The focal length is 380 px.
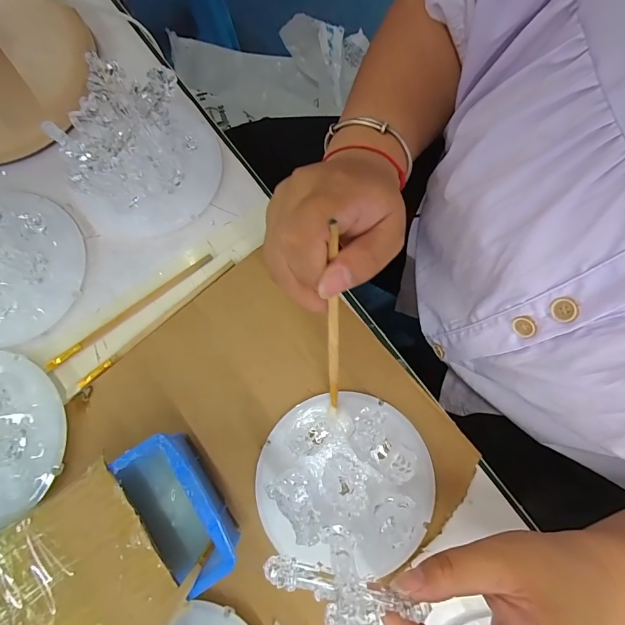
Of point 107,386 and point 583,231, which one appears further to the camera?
point 107,386

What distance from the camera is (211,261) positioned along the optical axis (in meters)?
0.323

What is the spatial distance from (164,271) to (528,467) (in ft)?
1.283

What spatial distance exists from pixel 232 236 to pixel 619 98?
0.263 metres

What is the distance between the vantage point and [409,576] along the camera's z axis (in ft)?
0.632

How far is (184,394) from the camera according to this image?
297 mm

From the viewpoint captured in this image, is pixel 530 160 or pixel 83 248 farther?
pixel 83 248

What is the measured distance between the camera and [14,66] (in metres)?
0.336

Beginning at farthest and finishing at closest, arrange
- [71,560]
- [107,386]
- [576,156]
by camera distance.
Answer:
1. [107,386]
2. [71,560]
3. [576,156]

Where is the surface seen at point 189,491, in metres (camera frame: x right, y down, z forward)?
(-0.078, 0.113, 0.238)

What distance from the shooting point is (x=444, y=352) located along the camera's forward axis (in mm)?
321

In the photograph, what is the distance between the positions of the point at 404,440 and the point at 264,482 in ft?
0.356

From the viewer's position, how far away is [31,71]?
337 mm

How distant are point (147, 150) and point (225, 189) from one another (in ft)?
0.239

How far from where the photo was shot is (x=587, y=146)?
6.79 inches

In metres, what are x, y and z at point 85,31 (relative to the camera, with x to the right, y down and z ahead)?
(-0.215, -0.266, 0.356)

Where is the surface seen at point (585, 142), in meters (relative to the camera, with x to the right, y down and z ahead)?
(0.125, -0.078, 0.172)

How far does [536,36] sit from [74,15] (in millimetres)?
393

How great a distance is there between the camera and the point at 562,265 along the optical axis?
19.5 centimetres

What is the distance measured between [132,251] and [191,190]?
0.073m

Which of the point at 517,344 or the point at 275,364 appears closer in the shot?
the point at 517,344

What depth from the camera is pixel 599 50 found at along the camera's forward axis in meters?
0.161

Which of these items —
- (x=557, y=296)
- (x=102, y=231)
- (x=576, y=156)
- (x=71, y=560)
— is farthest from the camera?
(x=102, y=231)
